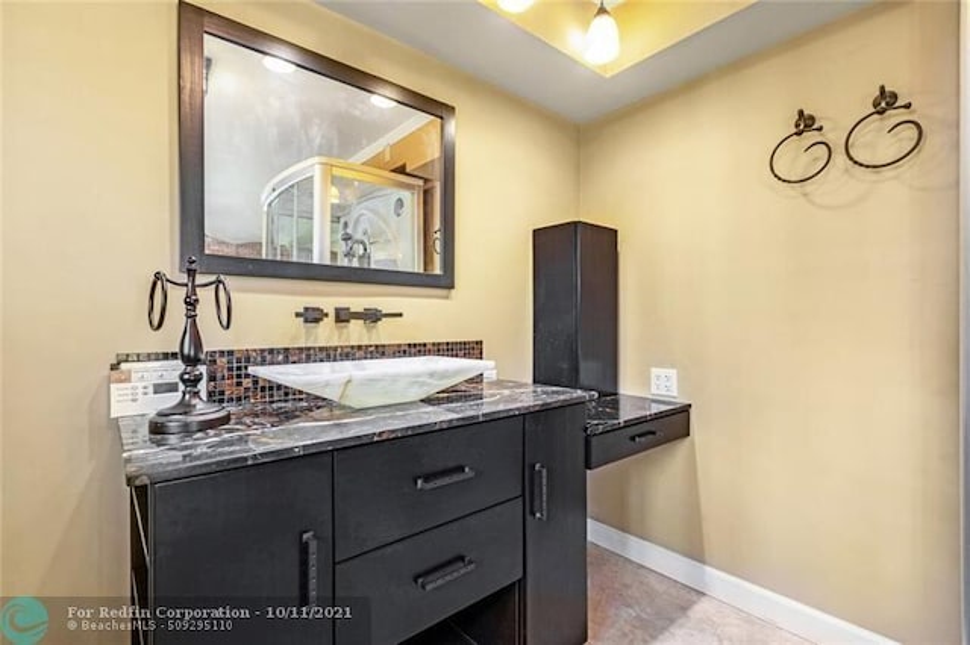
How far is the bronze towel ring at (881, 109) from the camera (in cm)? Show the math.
Edge pixels: (910, 101), (863, 168)
Real size ≈ 27.0 cm
Size in the image = sqrt((910 - 863)^2 + (168 - 101)^2) = 82 px
Focal length ≈ 460 px
Distance = focal length * real size / size in the image = 460 * 27.0 / 82 = 151.5 cm
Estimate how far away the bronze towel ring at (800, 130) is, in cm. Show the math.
Edge pixels: (816, 116), (775, 179)
Real size ≈ 27.5 cm
Size in the image = sqrt((816 - 775)^2 + (179 - 116)^2) = 75 px
Distance = focal length * real size / size in the image = 460 * 27.5 / 75 = 168.7 cm
